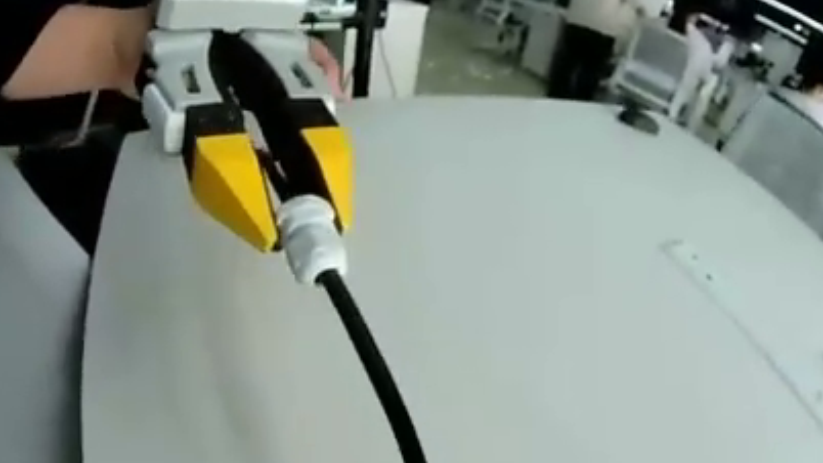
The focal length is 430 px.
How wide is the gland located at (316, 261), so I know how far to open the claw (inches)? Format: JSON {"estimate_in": 0.8}
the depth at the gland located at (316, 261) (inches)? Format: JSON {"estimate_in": 5.4}
